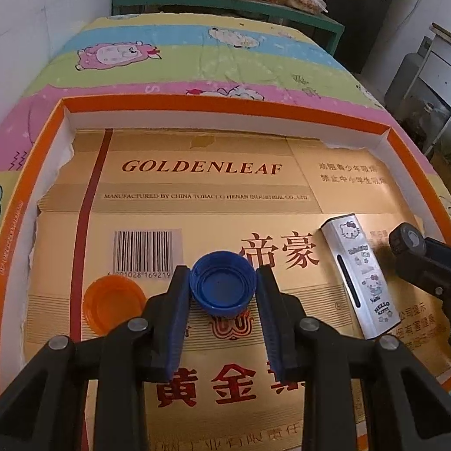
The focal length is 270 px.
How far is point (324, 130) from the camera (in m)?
0.221
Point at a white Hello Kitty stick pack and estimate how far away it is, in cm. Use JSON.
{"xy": [356, 264], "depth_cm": 13.9}
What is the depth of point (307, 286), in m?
0.139
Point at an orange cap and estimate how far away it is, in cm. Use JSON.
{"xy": [113, 300], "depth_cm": 10.6}
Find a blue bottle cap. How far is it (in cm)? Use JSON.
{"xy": [221, 278], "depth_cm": 12.1}
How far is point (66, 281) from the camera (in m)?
0.114
